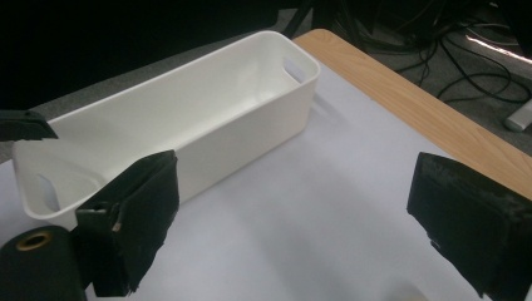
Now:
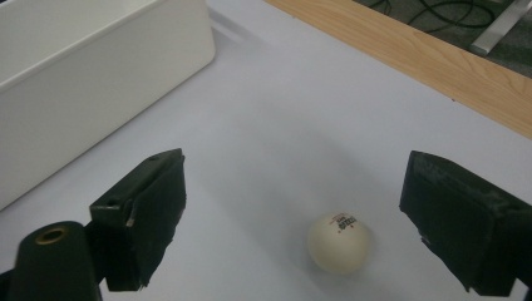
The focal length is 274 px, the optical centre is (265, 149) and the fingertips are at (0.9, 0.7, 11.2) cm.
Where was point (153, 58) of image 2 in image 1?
[267, 130]
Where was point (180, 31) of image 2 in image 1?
[292, 112]
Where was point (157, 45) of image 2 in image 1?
[273, 121]
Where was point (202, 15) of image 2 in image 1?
[308, 98]
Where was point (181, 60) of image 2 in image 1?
[283, 131]
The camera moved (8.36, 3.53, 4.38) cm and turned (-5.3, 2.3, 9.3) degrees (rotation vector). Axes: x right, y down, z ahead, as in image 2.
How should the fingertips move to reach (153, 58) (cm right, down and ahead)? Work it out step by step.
Match in image 1: (267, 130)
Lens distortion: small
Corrected for the turn = (267, 130) rotated by (5.3, -2.3, -9.3) degrees = (251, 105)
Disparity in x = 251 - 153 = 98 px
Pixels from centre = 251 - 265 = -14 px
Depth = (focal length · move right - pixels from centre · move ahead) / disparity = (274 · 8.36 - (-14) · 4.38) / 98 = (2290.64 - (-61.32)) / 98 = 2351.96 / 98 = 24.0 cm
Right of the camera ≈ -9.9 cm
Down from the camera ≈ -8.1 cm
Offset = (right, down, depth) - fingertips = (-9.9, -8.1, 24.0) - (0.9, 0.7, 11.2) = (-10.8, -8.8, 12.8) cm
Would the fingertips close on that exact spot? no
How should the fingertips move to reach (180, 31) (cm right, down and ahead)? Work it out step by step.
Match in image 1: (292, 112)
Lens distortion: small
Corrected for the turn = (292, 112) rotated by (5.3, -2.3, -9.3) degrees = (273, 83)
Disparity in x = 273 - 180 = 93 px
Pixels from centre = 273 - 265 = 8 px
Depth = (focal length · move right - pixels from centre · move ahead) / disparity = (274 · 8.36 - 8 · 4.38) / 93 = (2290.64 - 35.04) / 93 = 2255.6 / 93 = 24.3 cm
Right of the camera = (x - centre x) · depth / focal length = (180 - 265) · 24.3 / 274 = -7.5 cm
Down from the camera = (y - centre y) · depth / focal length = (31 - 149) · 24.3 / 274 = -10.5 cm
Offset = (right, down, depth) - fingertips = (-7.5, -10.5, 24.3) - (0.9, 0.7, 11.2) = (-8.4, -11.2, 13.1) cm
Would the fingertips close on that exact spot? no
